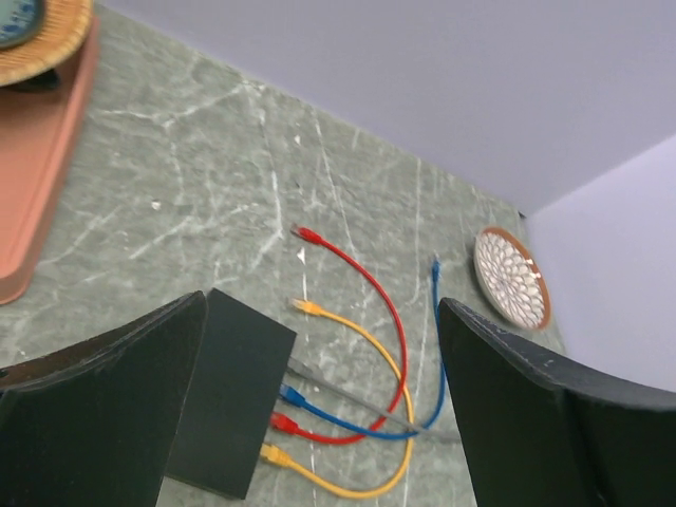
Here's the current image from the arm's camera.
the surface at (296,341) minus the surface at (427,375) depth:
-95 millimeters
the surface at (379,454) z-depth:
453 millimeters
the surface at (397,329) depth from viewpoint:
556 millimeters
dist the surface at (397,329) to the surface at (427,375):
73 millimeters
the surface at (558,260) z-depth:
904 millimeters
